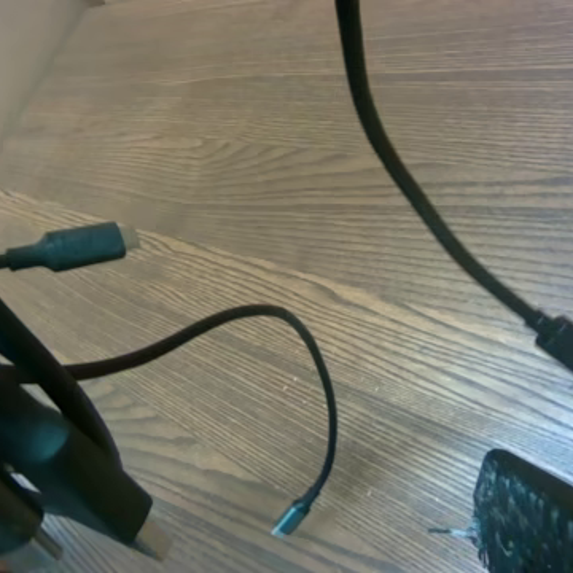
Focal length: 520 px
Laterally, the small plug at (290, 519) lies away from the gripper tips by 42 millimetres to the right.
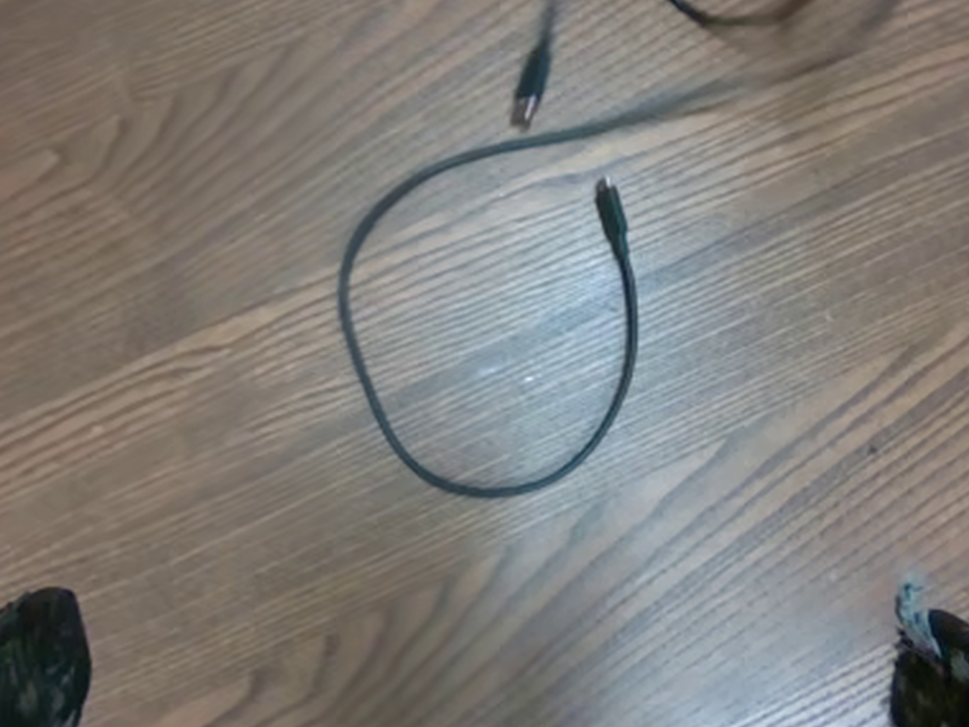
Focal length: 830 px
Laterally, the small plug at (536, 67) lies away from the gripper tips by 18 millimetres to the right.
